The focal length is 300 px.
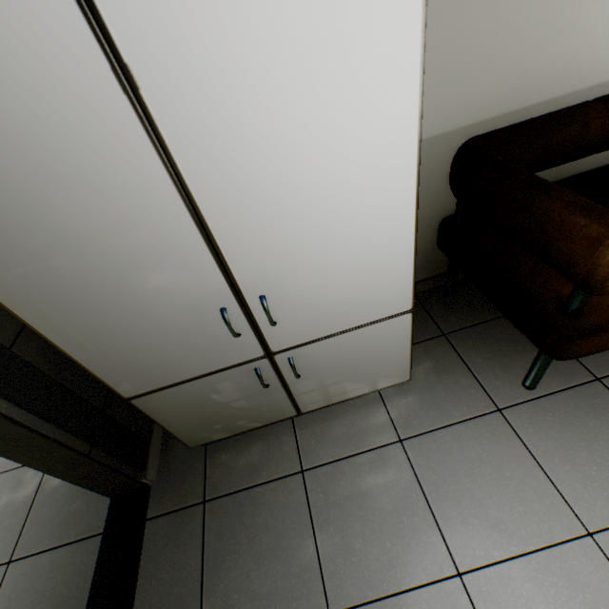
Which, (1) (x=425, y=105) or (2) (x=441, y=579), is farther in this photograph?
(1) (x=425, y=105)

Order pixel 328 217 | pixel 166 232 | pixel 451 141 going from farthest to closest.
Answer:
pixel 451 141
pixel 328 217
pixel 166 232

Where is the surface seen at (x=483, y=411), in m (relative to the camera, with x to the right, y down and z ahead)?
(0.88, 0.52, 1.49)

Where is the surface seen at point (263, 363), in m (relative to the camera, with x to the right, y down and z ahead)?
(-0.17, 0.24, 1.23)

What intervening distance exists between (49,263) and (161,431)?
52.5 inches

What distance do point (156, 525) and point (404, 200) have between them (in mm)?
1785

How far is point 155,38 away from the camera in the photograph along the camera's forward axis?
55 cm

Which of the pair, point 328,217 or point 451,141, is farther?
point 451,141

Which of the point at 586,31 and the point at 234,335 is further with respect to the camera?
the point at 586,31

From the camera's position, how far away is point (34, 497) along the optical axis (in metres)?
1.70

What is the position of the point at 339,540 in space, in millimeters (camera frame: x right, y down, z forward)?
(144, 983, 1266)

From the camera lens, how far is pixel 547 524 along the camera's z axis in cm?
116

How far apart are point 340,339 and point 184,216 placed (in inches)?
29.1

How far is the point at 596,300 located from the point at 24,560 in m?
2.79

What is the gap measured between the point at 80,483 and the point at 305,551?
1.07 meters

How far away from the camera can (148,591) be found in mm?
1289

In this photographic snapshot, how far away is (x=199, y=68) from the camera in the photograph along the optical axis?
0.59 meters

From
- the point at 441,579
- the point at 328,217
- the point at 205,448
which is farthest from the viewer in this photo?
the point at 205,448

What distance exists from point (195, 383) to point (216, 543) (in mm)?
759

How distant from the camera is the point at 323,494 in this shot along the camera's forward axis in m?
1.40

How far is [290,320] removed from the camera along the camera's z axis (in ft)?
3.63

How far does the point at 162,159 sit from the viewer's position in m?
0.68

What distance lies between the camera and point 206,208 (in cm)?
78
